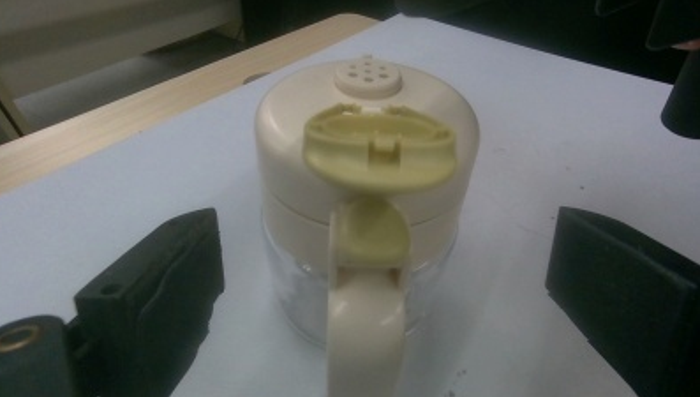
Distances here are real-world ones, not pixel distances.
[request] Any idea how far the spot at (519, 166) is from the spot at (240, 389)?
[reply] 24.6 centimetres.
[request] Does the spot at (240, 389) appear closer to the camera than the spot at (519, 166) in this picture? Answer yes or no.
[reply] Yes.
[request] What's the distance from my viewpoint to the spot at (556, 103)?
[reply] 37.0 centimetres.
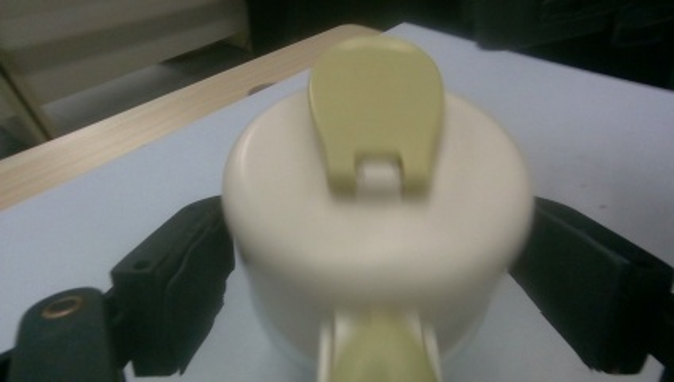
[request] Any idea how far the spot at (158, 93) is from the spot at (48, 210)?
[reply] 163.3 centimetres.
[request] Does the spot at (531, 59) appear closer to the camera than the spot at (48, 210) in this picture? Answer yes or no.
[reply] No.
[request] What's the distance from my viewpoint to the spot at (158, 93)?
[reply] 163.7 centimetres.
